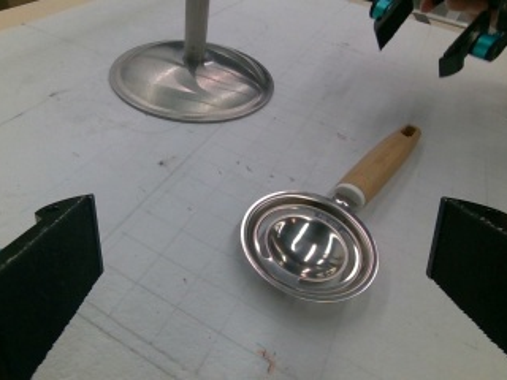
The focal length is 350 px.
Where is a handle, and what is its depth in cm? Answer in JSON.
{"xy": [368, 176], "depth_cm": 21.9}
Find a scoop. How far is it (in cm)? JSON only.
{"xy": [308, 243], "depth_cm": 18.9}
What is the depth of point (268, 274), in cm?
17.3
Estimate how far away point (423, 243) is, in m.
0.21
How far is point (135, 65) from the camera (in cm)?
31.4
